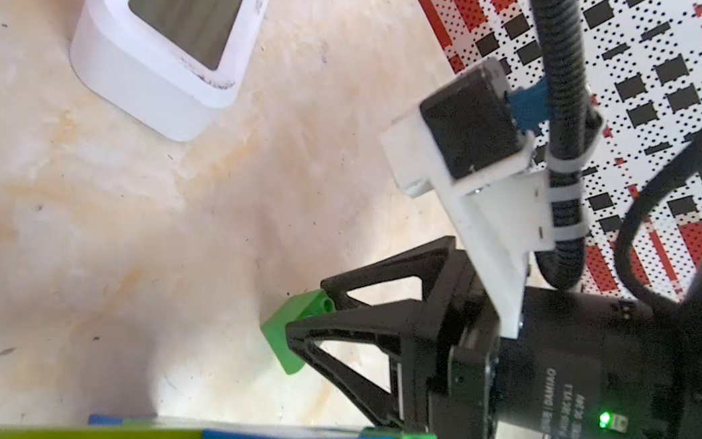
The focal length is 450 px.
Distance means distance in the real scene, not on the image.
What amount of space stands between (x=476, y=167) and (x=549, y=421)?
9.6 centimetres

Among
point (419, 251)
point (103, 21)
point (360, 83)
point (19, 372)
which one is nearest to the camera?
point (19, 372)

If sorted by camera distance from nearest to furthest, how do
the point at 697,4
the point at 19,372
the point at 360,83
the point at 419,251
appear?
the point at 19,372 → the point at 419,251 → the point at 360,83 → the point at 697,4

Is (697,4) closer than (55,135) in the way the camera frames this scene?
No

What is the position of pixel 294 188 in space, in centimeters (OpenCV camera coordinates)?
(-3.9, -1.8, 29.9)

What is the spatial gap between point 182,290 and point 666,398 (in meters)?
0.20

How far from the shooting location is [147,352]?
0.20 m

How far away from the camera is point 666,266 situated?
593mm

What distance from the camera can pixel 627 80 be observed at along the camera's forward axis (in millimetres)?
518

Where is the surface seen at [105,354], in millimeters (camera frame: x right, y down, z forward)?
(-109, 56, 183)

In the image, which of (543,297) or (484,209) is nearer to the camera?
(484,209)

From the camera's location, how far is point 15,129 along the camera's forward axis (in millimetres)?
180

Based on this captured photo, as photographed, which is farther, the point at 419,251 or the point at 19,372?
the point at 419,251

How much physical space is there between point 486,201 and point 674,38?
1.370 ft

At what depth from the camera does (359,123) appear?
0.38 m

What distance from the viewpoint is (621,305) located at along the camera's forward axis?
197 mm

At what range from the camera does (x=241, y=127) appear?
0.914ft

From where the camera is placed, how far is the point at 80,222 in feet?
0.62

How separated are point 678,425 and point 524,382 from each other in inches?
1.80

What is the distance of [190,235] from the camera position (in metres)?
0.23

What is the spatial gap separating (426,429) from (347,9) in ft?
1.09

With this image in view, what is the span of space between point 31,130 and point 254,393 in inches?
6.40

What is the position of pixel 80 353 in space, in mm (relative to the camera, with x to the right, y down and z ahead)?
(-116, 54, 175)
